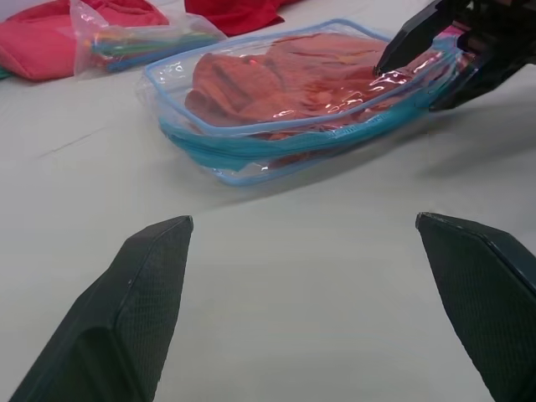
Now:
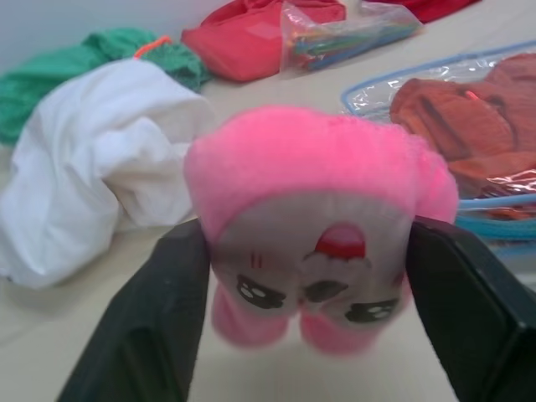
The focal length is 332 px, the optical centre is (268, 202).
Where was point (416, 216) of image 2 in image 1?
moved
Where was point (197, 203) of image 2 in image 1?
moved
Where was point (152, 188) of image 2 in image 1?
out of view
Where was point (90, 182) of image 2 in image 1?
out of view
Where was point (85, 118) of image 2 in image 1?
out of view
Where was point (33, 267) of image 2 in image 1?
out of view
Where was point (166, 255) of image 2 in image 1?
on the gripper
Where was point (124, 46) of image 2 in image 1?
out of view
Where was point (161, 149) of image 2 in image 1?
out of view
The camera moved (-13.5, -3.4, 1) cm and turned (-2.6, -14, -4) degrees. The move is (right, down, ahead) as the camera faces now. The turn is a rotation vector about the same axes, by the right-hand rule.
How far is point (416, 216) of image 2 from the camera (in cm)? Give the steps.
In image 1: it moved, so can't triangulate
Depth by eye ≈ 8.7 cm
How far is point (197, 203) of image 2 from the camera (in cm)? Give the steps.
In image 1: it moved, so can't triangulate
Depth by eye ≈ 8.5 cm
